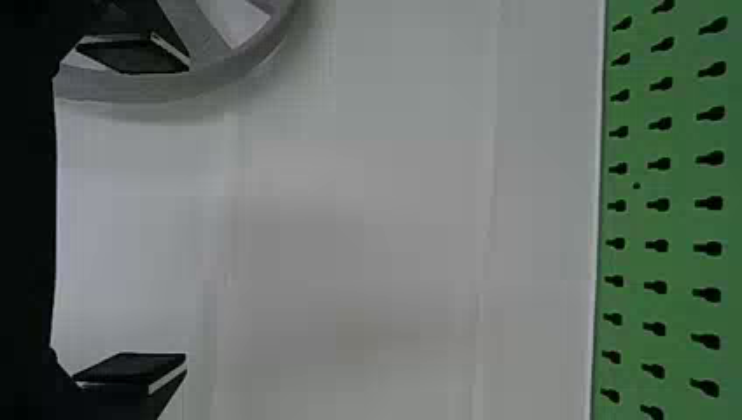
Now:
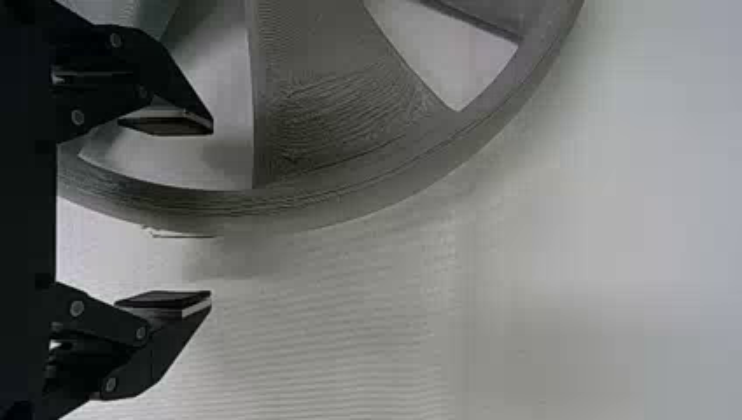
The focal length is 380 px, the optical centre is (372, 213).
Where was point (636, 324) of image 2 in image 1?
[332, 179]
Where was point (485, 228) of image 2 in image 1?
[255, 122]
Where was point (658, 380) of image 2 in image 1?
[340, 207]
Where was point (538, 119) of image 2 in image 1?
[289, 67]
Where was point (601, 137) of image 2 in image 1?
[322, 82]
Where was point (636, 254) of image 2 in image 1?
[335, 145]
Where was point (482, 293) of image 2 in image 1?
[251, 157]
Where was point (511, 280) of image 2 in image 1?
[268, 152]
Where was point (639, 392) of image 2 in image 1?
[330, 212]
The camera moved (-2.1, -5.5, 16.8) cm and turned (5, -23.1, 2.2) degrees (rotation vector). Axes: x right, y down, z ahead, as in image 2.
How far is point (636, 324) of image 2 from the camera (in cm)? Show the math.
Match in image 1: (332, 179)
Lens distortion: small
Corrected for the turn = (332, 179) rotated by (-5, 23.1, -2.2) degrees = (488, 211)
Disparity in x = 488 - 636 = -148 px
Pixels from centre = 488 - 372 = 116 px
Depth = (focal length * move right - pixels from centre * move ahead) / disparity = (380 * (-2.1) - 116 * 16.8) / (-148) = (-798 - 1948.8) / (-148) = -2746.8 / (-148) = 18.6 cm
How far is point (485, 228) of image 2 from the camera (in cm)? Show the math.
Match in image 1: (255, 122)
Lens distortion: small
Corrected for the turn = (255, 122) rotated by (-5, 23.1, -2.2) degrees = (410, 161)
Disparity in x = 410 - 485 = -75 px
Pixels from centre = 410 - 372 = 38 px
Depth = (focal length * move right - pixels from centre * move ahead) / disparity = (380 * (-2.1) - 38 * 16.8) / (-75) = (-798 - 638.4) / (-75) = -1436.4 / (-75) = 19.2 cm
